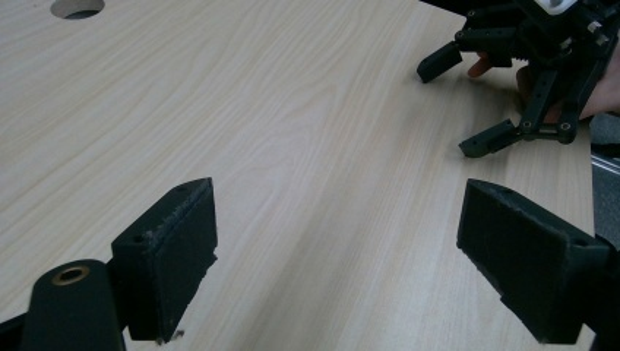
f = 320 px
between the spot at x=592, y=59 and the spot at x=316, y=44 which is further from camera

the spot at x=316, y=44

Measure the spot at x=301, y=111 to the spot at x=316, y=44, straight line. Answer in inches. Round it.

4 in

Compute the depth of the spot at x=301, y=111 in camera coordinates. Answer in inches. Round it.

11 in

Tell me if the spot at x=114, y=19 is beyond 7 in from the camera. (Y/N)

Y

Are the camera and the spot at x=258, y=51 separated by more than 20 in? (Y/N)

N

What depth does the camera see the spot at x=337, y=167 at? Answer in inches. Round it.

10 in

is the camera less than 5 in away from the spot at x=9, y=230
(Y/N)

N

